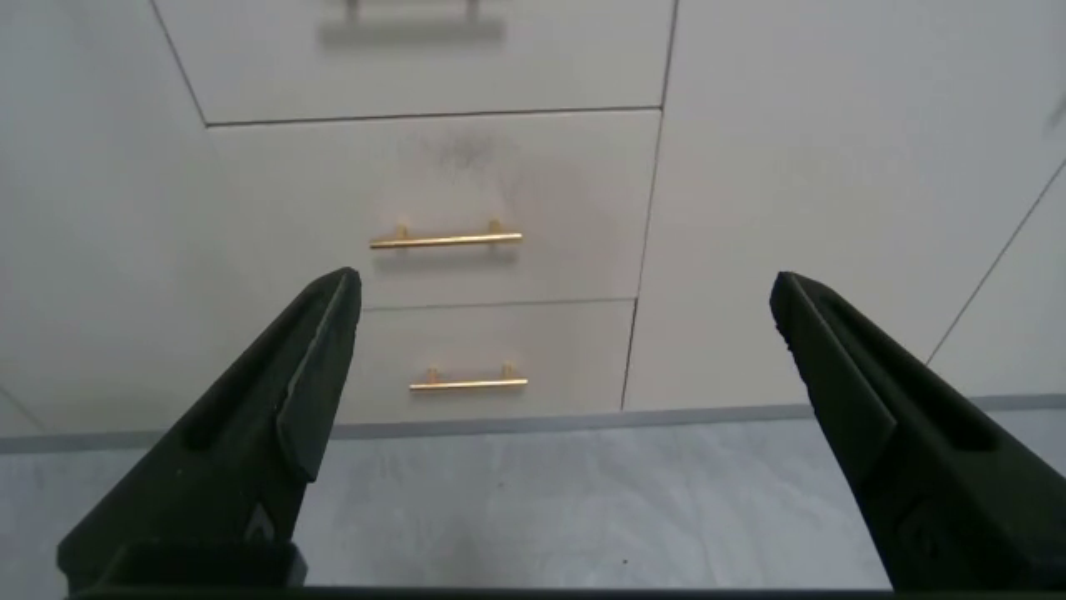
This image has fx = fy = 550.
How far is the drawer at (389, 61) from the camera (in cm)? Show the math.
Real size ≈ 39.9 cm
Edge pixels: (180, 61), (665, 61)
Size in pixels = 665 - 180 = 485 px
Depth = focal length · real size / size in pixels = 550 · 39.9 / 485 = 45.2 cm
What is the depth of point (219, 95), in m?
0.46
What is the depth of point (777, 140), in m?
0.51
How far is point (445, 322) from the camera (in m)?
0.66
